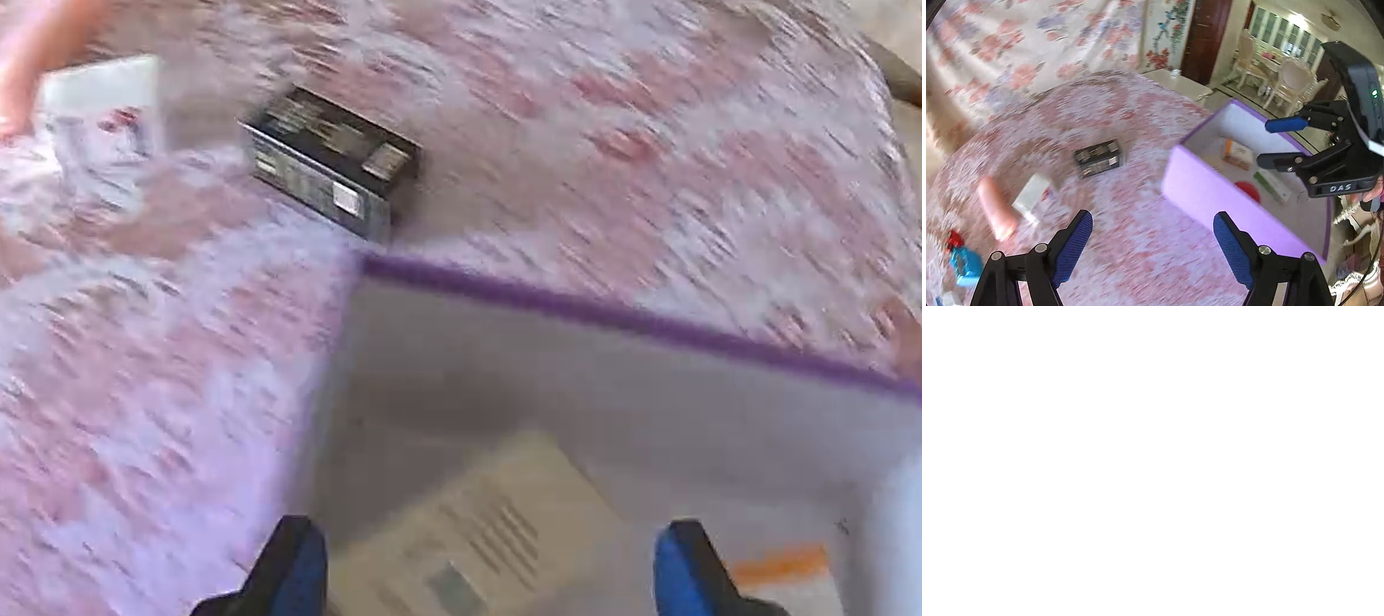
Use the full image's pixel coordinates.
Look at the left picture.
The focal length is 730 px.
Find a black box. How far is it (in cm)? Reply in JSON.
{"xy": [335, 165], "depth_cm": 31.6}
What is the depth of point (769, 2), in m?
0.541
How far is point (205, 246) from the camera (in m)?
0.328
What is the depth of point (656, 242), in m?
0.377
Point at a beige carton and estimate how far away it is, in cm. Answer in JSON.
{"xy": [470, 562], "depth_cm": 22.3}
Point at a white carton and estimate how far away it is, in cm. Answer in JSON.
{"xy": [104, 129], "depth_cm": 32.2}
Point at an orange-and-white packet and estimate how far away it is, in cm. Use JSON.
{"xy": [790, 573], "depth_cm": 26.3}
